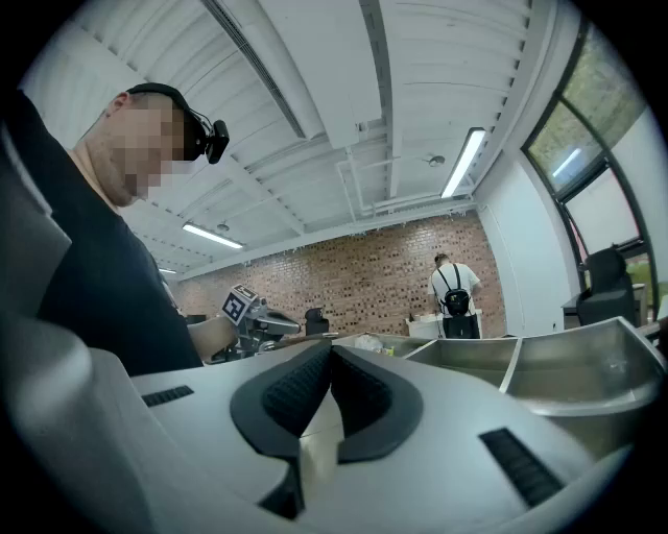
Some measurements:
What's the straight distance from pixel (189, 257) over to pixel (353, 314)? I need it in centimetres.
roughly 430.3 cm
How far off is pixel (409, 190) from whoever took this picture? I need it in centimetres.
Maybe 233.5 cm.
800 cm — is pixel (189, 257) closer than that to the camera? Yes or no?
yes
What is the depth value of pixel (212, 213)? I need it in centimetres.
Somewhere near 215.9 cm.
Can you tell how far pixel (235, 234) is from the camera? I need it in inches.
Looks like 115.2 in.
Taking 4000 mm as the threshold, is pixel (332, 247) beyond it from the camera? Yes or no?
no
